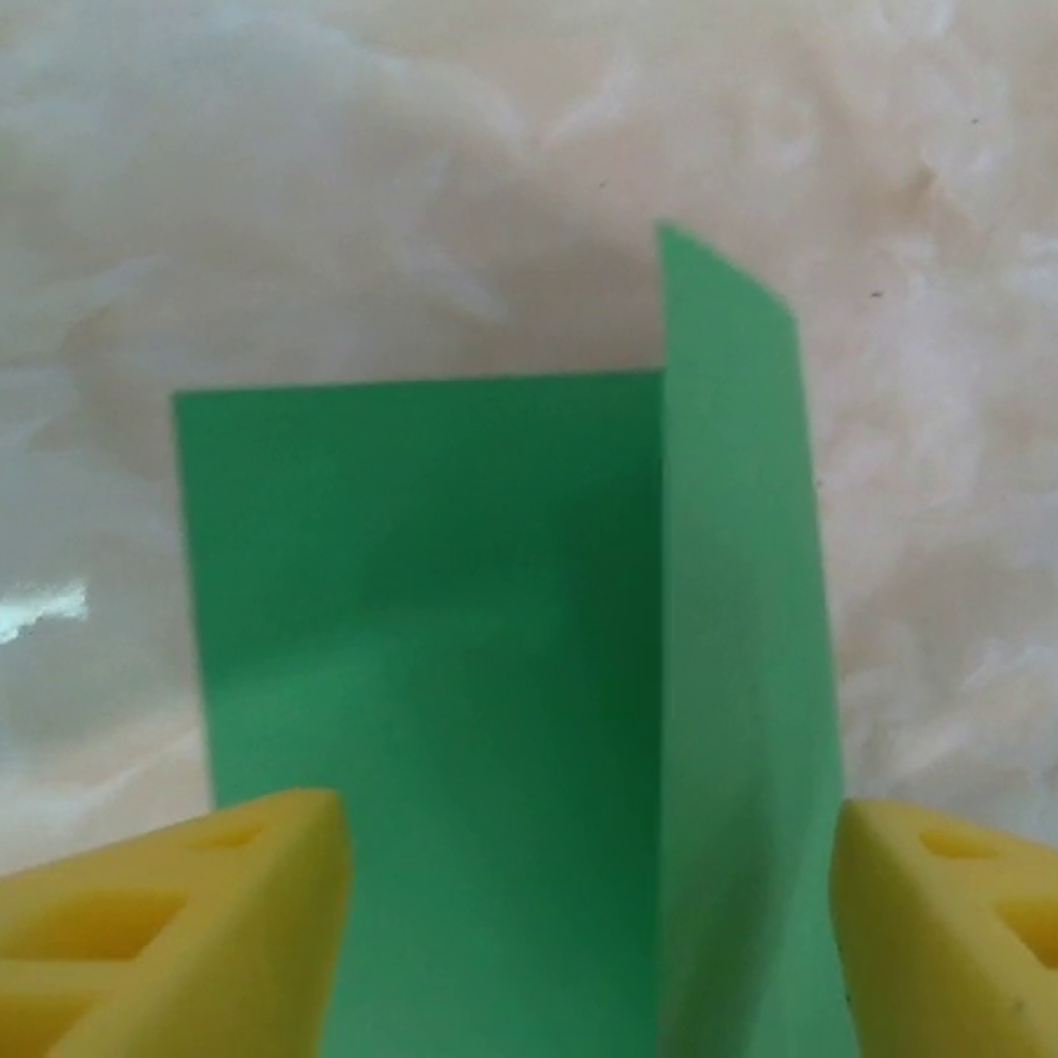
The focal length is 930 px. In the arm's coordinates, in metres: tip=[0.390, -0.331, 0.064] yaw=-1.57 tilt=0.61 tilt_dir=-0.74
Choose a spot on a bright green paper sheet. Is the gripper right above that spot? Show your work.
Bright green paper sheet: at (513, 612)
Where the gripper would land: (454, 729)
Gap right in the picture ≈ 0.009 m
Gap up in the picture ≈ 0.017 m
Picture right, in the arm's axes = (cos(yaw), sin(yaw)) = (cos(-1.57), sin(-1.57)) = (0.001, -1.000)
Picture up, in the arm's axes = (-sin(yaw), cos(yaw)) = (1.000, 0.001)
Move = gap right × picture right + gap up × picture up = 0.009 × (0.001, -1.000) + 0.017 × (1.000, 0.001) = (0.017, -0.009) m
New position = tip + move = (0.390, -0.331) + (0.017, -0.009) = (0.407, -0.340) m
Length of the move = √(0.017² + (-0.009)²) = 0.019 m
Lined up (within 0.02 m)? 0.019 < 0.02, so yes
